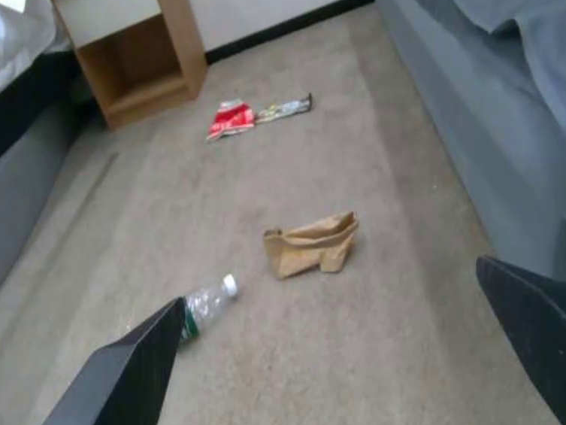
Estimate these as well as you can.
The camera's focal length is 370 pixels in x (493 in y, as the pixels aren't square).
When the surface at (368, 183) and the bottle @ (208, 305) are compared by distance to the camera, the closer is the bottle @ (208, 305).
The camera is separated from the surface at (405, 123) by 93.4 centimetres.
The camera is separated from the surface at (232, 144) by 117.1 centimetres.
